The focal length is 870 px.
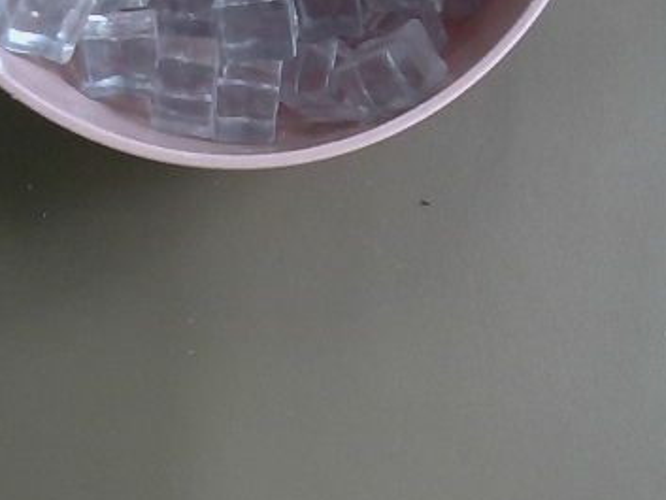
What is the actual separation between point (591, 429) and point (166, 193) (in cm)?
18.5

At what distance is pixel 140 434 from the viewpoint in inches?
12.80

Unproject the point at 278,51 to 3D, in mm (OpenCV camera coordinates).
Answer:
(-17, -61, 278)

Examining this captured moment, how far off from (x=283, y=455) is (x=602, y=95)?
0.598 feet

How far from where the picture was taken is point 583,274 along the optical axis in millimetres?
334

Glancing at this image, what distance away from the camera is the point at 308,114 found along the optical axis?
11.12 inches

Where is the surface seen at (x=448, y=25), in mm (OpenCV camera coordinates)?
(36, -69, 279)

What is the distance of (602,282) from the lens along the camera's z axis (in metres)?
0.334

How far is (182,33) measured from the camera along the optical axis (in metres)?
0.280

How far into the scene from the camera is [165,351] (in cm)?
32.7

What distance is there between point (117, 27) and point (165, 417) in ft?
0.464

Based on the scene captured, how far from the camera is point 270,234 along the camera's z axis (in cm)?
33.1

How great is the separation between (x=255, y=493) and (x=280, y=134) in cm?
13.6

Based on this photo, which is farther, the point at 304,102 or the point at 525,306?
the point at 525,306

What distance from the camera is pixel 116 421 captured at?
0.325 metres

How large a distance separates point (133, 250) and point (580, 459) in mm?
188

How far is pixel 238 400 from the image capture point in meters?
0.327

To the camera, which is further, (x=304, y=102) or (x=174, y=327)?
(x=174, y=327)

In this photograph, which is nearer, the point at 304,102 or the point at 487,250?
the point at 304,102

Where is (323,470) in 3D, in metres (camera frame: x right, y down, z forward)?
(-0.004, 0.084, 0.327)

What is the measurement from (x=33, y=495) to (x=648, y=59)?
28.5 cm
